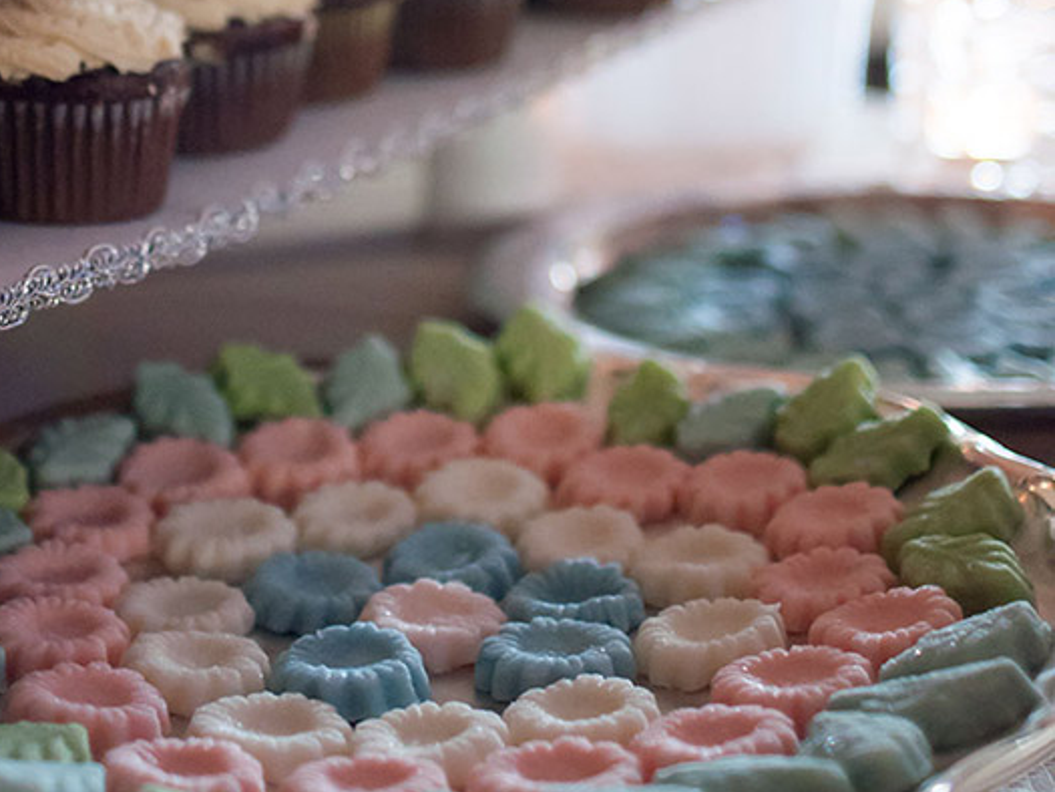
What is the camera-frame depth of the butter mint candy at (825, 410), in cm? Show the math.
Edges: (774, 447), (877, 376)
True span parallel to the image plane ≈ 3.8 cm
Apparent span = √((877 - 774)² + (447 - 376)²) = 125 px
Focal length ≈ 3710 px
Depth = focal length · true span / apparent span = 3710 · 3.8 / 125 = 112.8 cm
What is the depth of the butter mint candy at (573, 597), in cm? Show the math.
Edges: (505, 597), (644, 613)
True span parallel to the image plane ≈ 3.9 cm
Apparent span = √((644 - 505)² + (613 - 597)²) = 140 px
Depth = focal length · true span / apparent span = 3710 · 3.9 / 140 = 103.3 cm
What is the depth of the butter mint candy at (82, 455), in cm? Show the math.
Edges: (28, 452), (136, 441)
True span parallel to the image plane ≈ 3.3 cm
Apparent span = √((136 - 28)² + (452 - 441)²) = 109 px
Depth = focal length · true span / apparent span = 3710 · 3.3 / 109 = 112.3 cm
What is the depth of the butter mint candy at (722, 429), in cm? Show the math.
Edges: (675, 433), (777, 415)
True span parallel to the image plane ≈ 3.2 cm
Apparent span = √((777 - 675)² + (433 - 415)²) = 104 px
Depth = focal length · true span / apparent span = 3710 · 3.2 / 104 = 114.2 cm
